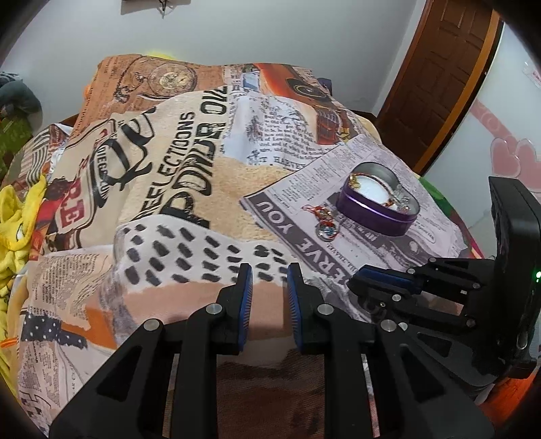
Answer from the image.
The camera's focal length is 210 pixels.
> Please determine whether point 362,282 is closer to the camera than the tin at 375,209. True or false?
true
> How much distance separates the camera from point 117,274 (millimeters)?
about 96 mm
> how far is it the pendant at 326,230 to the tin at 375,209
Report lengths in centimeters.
about 5.8 cm
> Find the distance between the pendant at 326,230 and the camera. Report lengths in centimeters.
about 20.6 cm
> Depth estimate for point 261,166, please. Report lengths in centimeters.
about 24.3 cm
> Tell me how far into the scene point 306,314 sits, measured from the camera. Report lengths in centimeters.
about 7.8 cm
